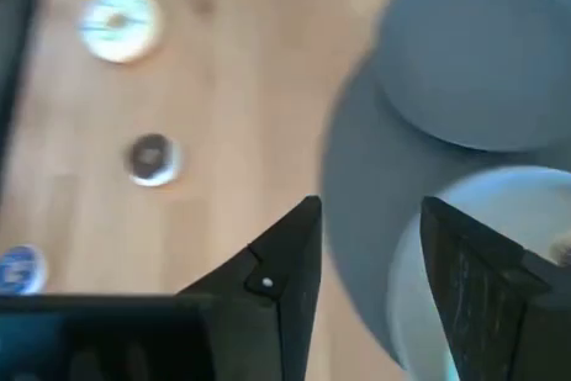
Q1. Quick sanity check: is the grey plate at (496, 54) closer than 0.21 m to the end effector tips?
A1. No

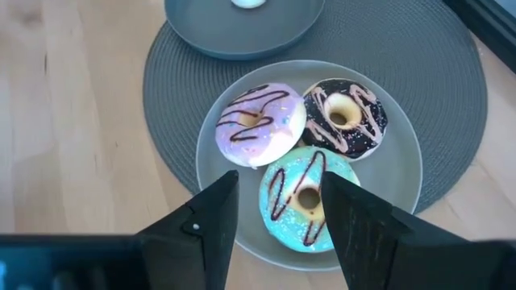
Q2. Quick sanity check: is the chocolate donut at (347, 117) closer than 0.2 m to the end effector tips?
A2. Yes

